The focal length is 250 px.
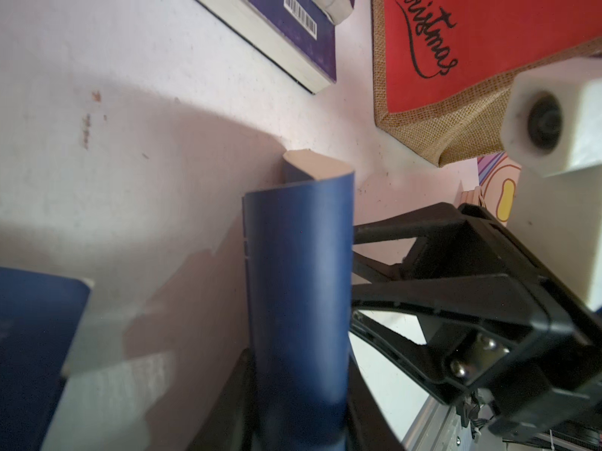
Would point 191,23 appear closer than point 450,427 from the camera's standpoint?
Yes

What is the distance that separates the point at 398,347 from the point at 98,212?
139mm

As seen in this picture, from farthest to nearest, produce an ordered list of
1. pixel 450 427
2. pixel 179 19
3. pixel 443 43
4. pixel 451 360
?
pixel 450 427
pixel 443 43
pixel 451 360
pixel 179 19

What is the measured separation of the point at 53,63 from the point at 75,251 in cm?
4.8

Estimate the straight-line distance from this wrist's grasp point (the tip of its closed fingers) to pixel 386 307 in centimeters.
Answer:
5.1

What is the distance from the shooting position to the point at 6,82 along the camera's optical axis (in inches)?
2.30

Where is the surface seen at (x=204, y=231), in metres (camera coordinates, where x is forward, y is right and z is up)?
(0.096, -0.037, -0.002)

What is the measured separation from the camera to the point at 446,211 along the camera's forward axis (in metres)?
0.154

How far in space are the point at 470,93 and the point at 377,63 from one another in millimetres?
78

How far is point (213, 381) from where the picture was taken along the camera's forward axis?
0.324 ft

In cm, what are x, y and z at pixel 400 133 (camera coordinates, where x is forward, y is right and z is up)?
(23.8, 9.2, 8.0)

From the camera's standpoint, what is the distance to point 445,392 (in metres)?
0.134

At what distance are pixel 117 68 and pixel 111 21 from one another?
0.53 inches

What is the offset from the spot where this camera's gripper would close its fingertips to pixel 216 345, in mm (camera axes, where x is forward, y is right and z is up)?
(4, -30, 4)

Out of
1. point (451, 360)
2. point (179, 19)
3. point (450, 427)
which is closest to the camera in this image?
point (179, 19)

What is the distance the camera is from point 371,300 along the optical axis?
118 mm

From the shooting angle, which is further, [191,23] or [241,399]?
[191,23]

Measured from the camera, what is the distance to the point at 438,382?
0.130m

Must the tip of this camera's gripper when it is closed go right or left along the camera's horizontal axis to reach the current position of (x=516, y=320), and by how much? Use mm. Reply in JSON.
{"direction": "right", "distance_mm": 87}

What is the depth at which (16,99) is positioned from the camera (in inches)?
2.35

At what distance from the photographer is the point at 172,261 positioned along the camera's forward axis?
3.45 inches

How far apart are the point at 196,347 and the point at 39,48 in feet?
0.317

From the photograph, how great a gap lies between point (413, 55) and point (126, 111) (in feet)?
0.741

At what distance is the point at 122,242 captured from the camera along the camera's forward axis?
0.250 feet

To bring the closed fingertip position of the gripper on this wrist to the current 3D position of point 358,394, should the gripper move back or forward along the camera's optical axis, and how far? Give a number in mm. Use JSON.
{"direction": "back", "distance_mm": 24}

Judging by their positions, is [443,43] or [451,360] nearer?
[451,360]

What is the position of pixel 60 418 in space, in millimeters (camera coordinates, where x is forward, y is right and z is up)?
(66, -64, -48)
